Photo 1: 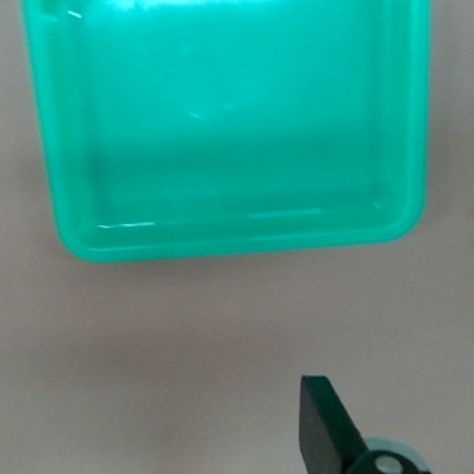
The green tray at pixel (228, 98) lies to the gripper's right.
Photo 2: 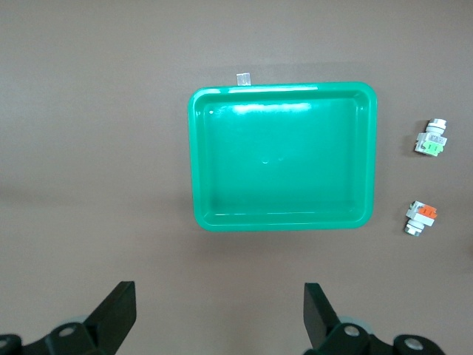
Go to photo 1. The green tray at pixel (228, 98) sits 48 cm from the camera.
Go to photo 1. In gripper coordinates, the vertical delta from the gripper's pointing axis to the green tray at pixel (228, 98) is 11 cm up.
